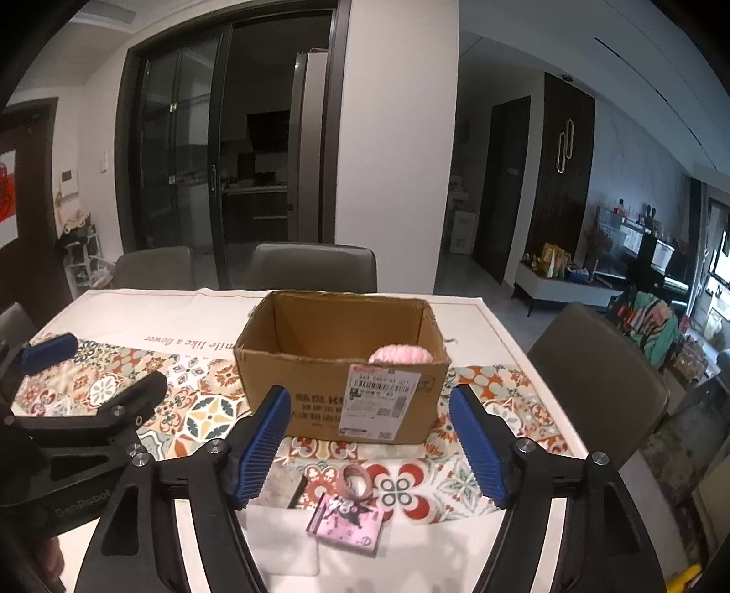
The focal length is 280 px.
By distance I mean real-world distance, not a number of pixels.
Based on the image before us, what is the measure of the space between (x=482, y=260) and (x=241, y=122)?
139.66 inches

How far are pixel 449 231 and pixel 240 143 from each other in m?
2.972

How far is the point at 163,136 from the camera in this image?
114.7cm

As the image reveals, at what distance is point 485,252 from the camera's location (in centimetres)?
315.1

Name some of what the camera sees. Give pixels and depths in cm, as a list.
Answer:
- open cardboard box (342, 370): 27.9 cm
- pink printed packet (349, 525): 22.8 cm
- tape roll (357, 479): 30.4 cm
- white cloth (283, 525): 23.7 cm

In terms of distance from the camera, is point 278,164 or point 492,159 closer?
point 492,159

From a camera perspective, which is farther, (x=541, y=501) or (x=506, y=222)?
(x=506, y=222)

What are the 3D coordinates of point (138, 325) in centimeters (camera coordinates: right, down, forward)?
(-58.5, 2.8, 53.6)

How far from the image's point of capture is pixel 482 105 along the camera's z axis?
2.647 meters

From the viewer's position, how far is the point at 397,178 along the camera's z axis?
1.320m

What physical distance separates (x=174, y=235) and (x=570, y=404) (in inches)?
84.22

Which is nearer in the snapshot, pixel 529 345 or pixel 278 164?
pixel 529 345

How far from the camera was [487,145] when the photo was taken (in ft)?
9.543

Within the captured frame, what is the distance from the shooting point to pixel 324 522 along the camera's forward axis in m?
0.227

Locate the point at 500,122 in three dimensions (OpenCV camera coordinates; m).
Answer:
(1.525, -2.230, 2.455)

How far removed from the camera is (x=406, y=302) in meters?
0.401

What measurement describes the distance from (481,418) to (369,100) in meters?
1.493

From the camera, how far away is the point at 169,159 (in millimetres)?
1241
